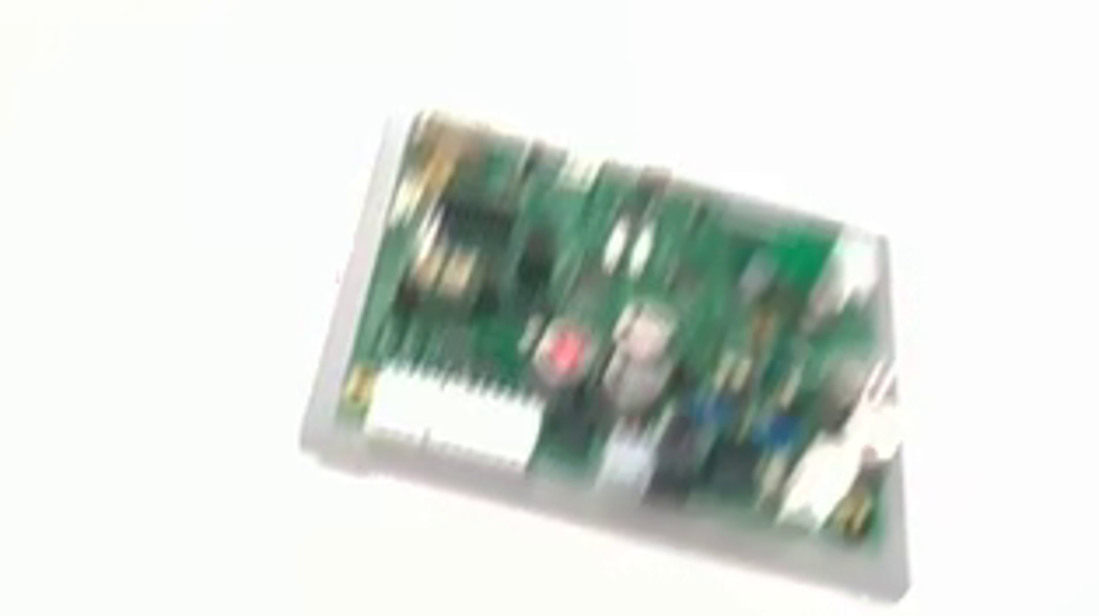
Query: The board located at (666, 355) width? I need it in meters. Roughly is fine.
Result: 0.19
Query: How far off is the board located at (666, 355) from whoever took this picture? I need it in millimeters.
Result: 455
